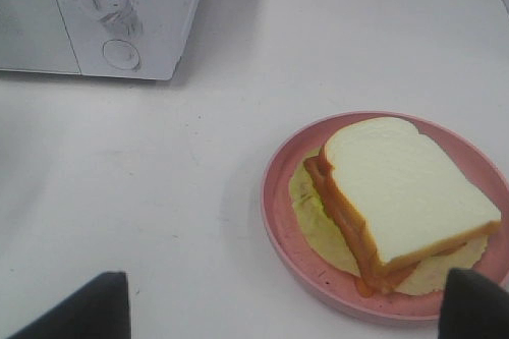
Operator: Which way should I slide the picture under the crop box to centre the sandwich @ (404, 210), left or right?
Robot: left
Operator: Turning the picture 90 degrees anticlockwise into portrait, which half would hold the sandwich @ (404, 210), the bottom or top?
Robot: top
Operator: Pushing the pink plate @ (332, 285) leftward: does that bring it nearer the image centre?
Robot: yes
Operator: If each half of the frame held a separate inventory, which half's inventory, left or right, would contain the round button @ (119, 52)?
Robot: left
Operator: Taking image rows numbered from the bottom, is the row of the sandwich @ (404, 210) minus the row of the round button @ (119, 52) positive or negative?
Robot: negative
